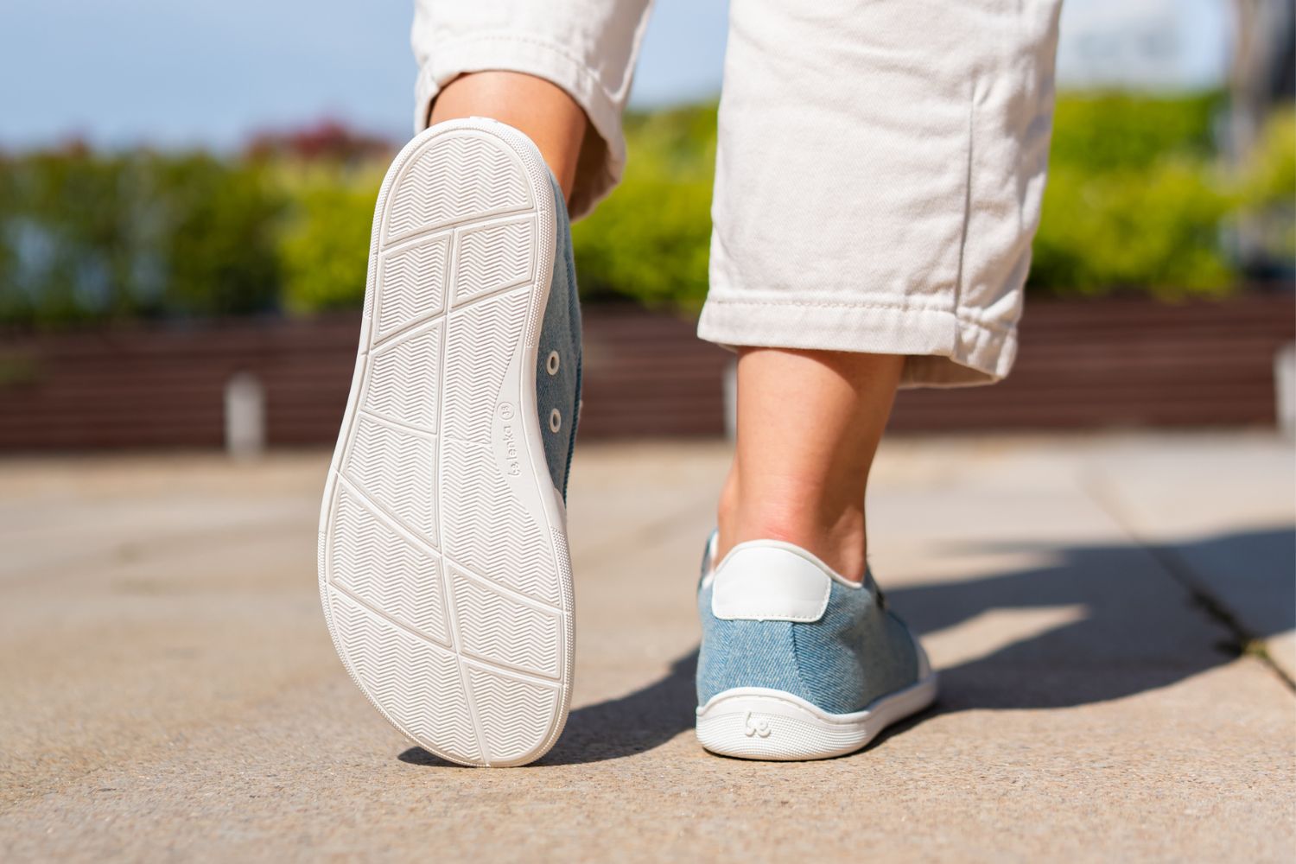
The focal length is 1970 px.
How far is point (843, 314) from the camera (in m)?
0.867
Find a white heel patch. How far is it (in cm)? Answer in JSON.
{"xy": [770, 584], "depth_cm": 89.0}
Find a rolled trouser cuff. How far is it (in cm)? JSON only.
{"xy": [871, 333], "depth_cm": 86.5}
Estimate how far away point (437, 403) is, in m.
0.850
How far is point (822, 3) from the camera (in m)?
0.875
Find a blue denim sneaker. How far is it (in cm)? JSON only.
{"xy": [459, 454], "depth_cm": 84.6}
